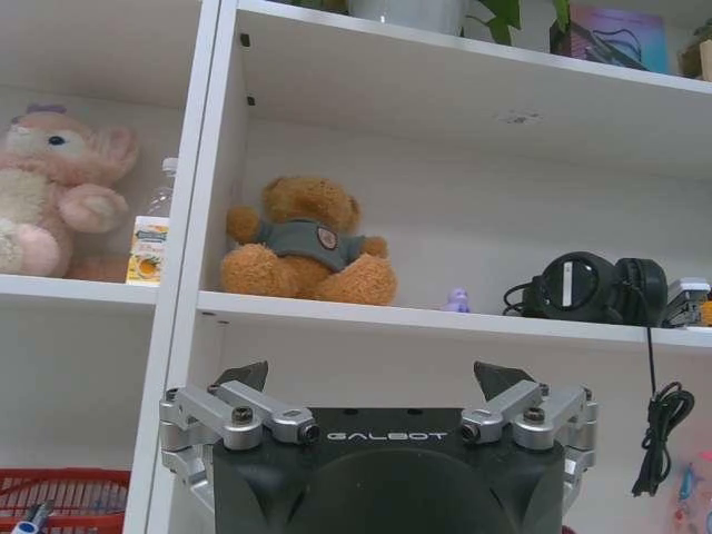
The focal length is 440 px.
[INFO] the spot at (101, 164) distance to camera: 0.583 m
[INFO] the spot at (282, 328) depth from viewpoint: 0.653 m
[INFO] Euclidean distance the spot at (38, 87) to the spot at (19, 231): 0.357 m
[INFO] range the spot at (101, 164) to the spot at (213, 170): 0.232 m
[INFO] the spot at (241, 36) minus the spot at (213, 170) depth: 0.080 m
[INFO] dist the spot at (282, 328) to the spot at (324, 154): 0.298 m
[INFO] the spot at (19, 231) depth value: 0.442 m
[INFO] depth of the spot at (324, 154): 0.730 m
